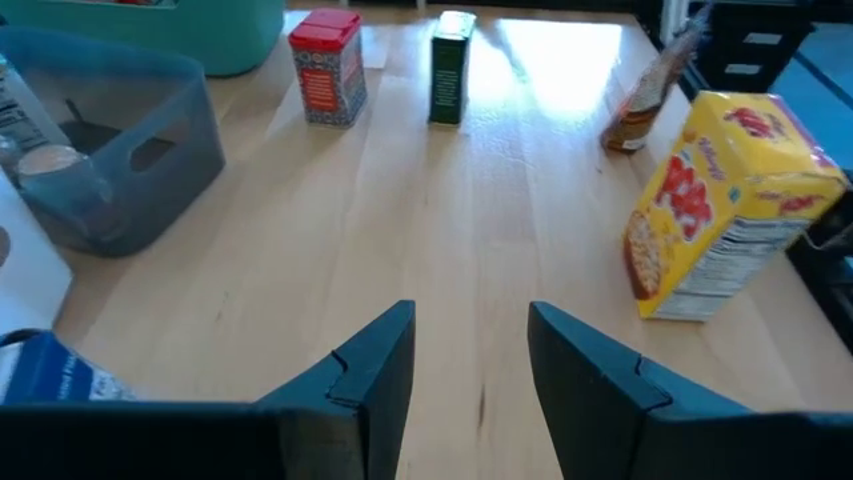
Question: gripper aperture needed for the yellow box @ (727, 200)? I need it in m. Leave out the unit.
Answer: 0.078

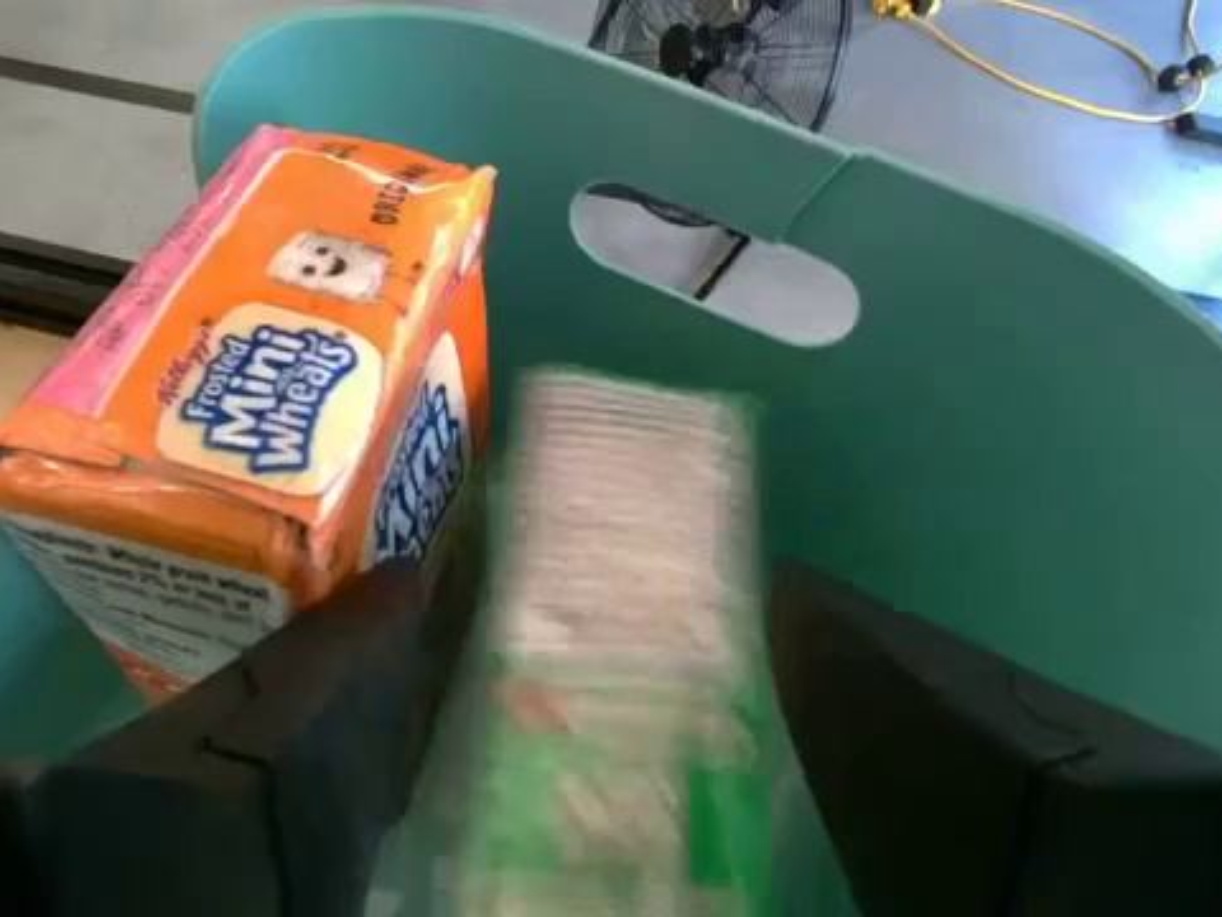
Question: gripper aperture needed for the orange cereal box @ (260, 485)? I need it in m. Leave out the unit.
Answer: 0.054

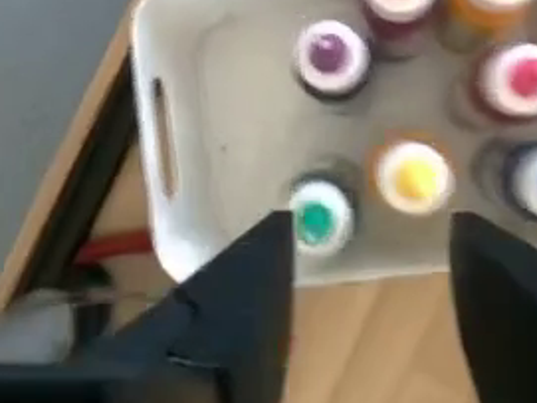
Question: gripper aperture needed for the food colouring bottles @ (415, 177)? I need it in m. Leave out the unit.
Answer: 0.032

